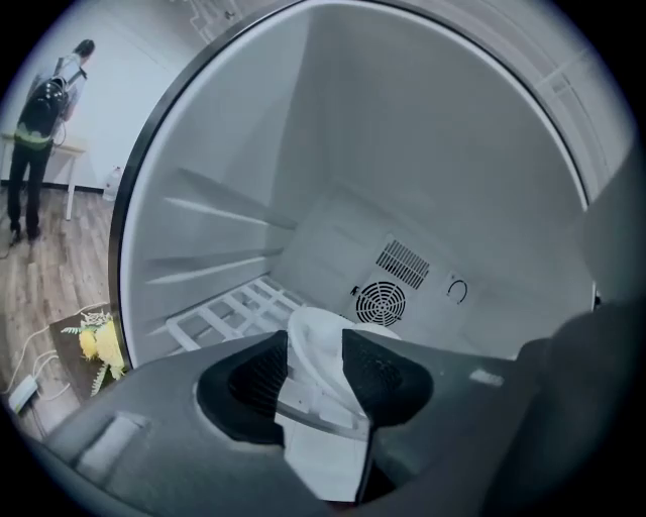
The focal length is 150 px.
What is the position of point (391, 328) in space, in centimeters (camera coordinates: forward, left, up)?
(23.5, -12.1, -12.3)

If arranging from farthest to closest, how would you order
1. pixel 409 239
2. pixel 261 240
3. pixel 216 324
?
pixel 409 239, pixel 261 240, pixel 216 324

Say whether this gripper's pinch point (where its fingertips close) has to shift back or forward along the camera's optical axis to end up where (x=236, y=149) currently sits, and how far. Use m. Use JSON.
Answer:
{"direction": "back", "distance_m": 0.050}

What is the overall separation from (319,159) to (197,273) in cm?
14.4

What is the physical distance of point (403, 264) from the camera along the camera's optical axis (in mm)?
227

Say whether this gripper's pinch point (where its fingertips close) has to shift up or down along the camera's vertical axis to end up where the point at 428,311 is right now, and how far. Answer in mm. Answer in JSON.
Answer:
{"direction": "down", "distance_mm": 43}

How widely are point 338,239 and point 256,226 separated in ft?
0.459

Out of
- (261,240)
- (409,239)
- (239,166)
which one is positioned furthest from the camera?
(409,239)

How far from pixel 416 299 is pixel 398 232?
0.385 ft

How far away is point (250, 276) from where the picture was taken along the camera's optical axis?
0.162 meters

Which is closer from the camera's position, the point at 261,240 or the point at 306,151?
the point at 306,151

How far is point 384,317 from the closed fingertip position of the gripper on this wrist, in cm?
15.9

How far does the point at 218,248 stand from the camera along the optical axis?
0.296 feet

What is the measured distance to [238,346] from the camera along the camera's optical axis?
0.063 metres

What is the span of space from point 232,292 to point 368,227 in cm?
20.1

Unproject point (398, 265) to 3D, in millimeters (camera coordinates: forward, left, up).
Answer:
(228, -124, -13)

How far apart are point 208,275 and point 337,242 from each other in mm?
180

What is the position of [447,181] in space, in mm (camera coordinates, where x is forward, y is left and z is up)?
(96, -104, 62)

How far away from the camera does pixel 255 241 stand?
0.133m

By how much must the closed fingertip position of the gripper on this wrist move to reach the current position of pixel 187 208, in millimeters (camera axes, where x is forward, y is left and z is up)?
(-55, 68, 75)

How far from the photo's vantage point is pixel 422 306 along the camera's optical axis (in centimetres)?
22.9

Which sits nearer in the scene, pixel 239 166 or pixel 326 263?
pixel 239 166

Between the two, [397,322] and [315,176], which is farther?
[397,322]

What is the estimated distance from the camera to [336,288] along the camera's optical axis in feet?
0.791

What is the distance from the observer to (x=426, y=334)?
0.232m

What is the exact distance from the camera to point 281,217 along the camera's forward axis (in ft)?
0.497
